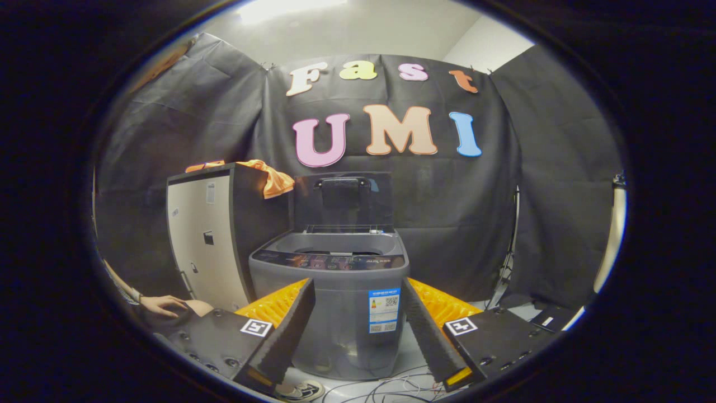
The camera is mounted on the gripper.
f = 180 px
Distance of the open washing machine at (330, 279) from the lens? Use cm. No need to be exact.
31 centimeters.
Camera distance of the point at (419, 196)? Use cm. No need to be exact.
78 centimeters.
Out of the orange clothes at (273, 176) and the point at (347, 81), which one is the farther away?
The point at (347, 81).
